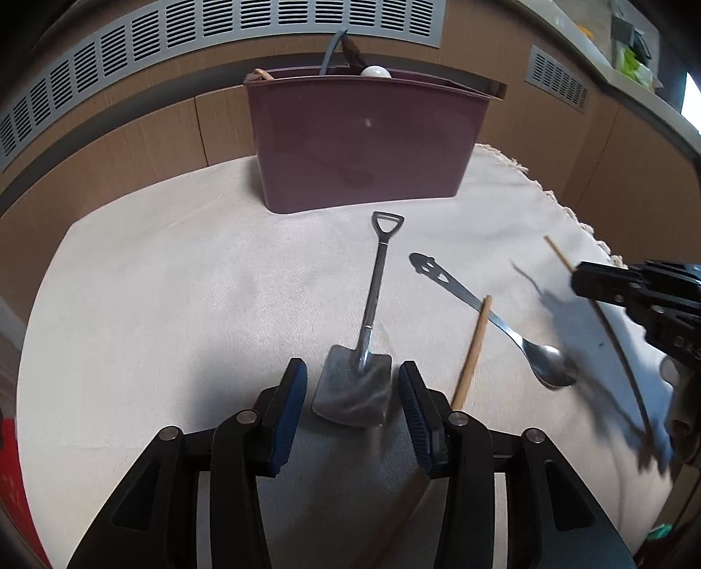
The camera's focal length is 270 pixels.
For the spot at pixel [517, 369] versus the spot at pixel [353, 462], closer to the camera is the spot at pixel [353, 462].
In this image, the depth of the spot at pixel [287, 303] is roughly 14.9 cm.
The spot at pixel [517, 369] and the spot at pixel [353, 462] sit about 10.4 cm from each other.
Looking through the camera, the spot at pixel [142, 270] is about 15.6 cm away.
